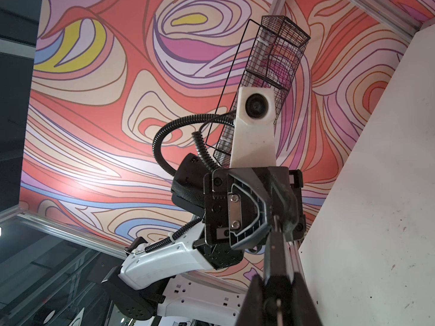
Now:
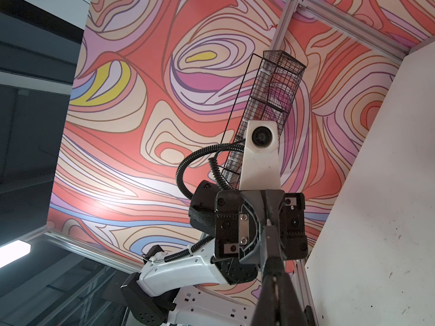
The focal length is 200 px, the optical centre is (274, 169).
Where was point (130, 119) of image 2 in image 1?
[108, 90]
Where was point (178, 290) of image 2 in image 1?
[166, 281]
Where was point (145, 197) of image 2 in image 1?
[130, 178]
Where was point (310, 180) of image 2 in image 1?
[307, 163]
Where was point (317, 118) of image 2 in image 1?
[318, 98]
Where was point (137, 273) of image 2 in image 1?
[118, 267]
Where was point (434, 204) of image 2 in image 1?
out of view
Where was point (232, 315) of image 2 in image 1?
[225, 303]
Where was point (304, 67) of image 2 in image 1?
[307, 38]
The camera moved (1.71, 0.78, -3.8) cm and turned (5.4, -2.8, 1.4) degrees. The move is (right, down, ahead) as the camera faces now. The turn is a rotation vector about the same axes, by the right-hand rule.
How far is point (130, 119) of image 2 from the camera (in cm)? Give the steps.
Same point in image 1: (108, 90)
Lens distortion: small
Without the rotation = (108, 90) rotated by (-5.4, 2.8, -1.4) degrees = (127, 117)
Parallax in x = 127 − 130 = -3 px, too small to triangulate
Estimated depth ≈ 67.8 cm
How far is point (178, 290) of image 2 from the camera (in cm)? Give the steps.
Same point in image 1: (166, 281)
Lens distortion: small, but non-square pixels can throw off triangulation
Estimated depth ≈ 42.8 cm
